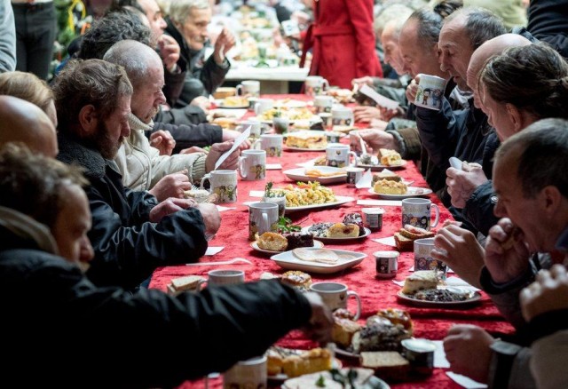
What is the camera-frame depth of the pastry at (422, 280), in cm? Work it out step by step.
Edge pixels: (401, 288), (439, 278)
Real size parallel to the image plane ≈ 10.5 cm
Apparent size = sqrt((439 - 401)^2 + (288 - 278)^2) = 39 px
Focal length ≈ 860 px
Depth = focal length * real size / apparent size = 860 * 10.5 / 39 = 231.5 cm
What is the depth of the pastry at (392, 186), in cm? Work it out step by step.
Edge pixels: (372, 186), (407, 188)
Real size parallel to the image plane ≈ 14.6 cm
Apparent size = sqrt((407 - 372)^2 + (188 - 186)^2) = 35 px
Depth = focal length * real size / apparent size = 860 * 14.6 / 35 = 358.7 cm
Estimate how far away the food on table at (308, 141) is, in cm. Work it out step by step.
Edge pixels: (285, 140), (327, 140)
Real size parallel to the image plane ≈ 23.5 cm
Apparent size = 327 - 285 = 42 px
Depth = focal length * real size / apparent size = 860 * 23.5 / 42 = 481.2 cm
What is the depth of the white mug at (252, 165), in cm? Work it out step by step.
Edge pixels: (252, 149), (252, 180)
Real size parallel to the image plane ≈ 14.6 cm
Apparent size = 180 - 149 = 31 px
Depth = focal length * real size / apparent size = 860 * 14.6 / 31 = 405.0 cm
